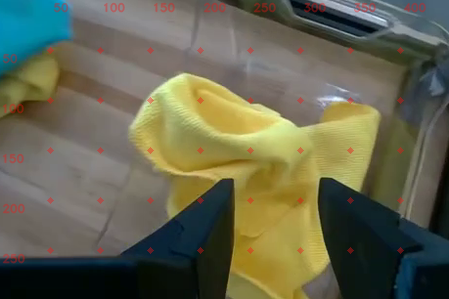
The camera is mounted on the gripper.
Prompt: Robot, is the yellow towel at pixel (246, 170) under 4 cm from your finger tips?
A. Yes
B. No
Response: B

